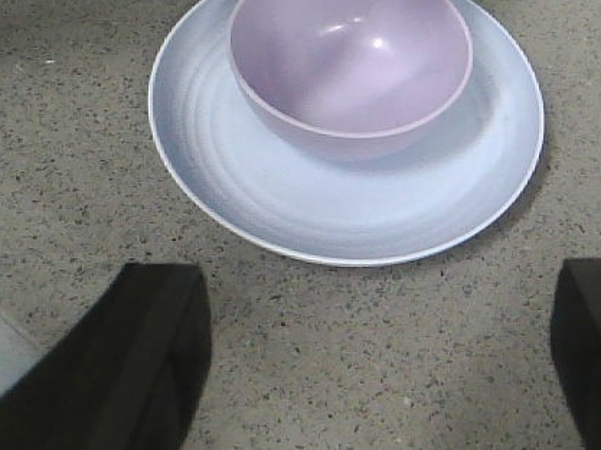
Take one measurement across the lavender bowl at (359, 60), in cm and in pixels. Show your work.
Actual size ≈ 13.4 cm
Opposite edges: (229, 60), (472, 60)
Size in pixels = 472 − 229 = 243 px
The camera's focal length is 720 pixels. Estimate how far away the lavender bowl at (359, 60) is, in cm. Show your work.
Depth = focal length × actual size / size in pixels = 720 × 13.4 / 243 = 39.7 cm
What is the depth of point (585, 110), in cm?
46.2
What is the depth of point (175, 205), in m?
0.383
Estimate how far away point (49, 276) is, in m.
0.351
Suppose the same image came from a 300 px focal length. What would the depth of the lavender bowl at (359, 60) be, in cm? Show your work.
Depth = focal length × actual size / size in pixels = 300 × 13.4 / 243 = 16.5 cm
